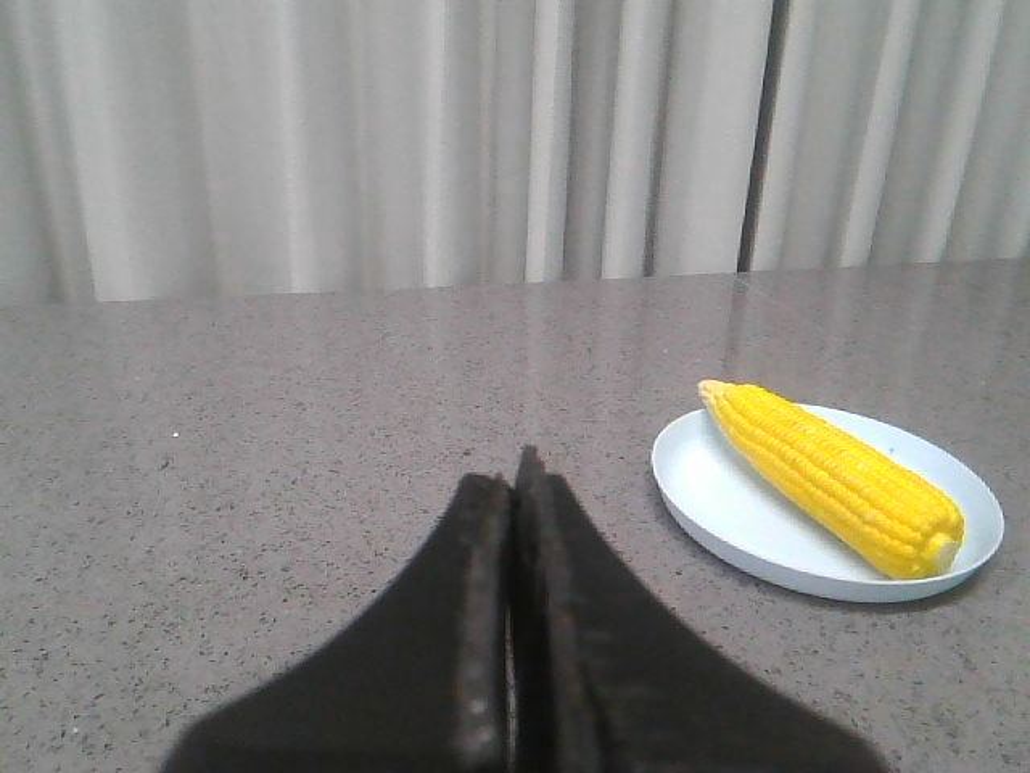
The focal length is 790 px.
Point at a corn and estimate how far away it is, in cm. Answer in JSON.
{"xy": [829, 477], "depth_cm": 41.4}
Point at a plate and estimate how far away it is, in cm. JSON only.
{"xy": [716, 501], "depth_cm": 45.0}
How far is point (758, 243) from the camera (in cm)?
89.0
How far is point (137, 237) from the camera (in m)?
0.728
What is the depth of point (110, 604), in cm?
36.6
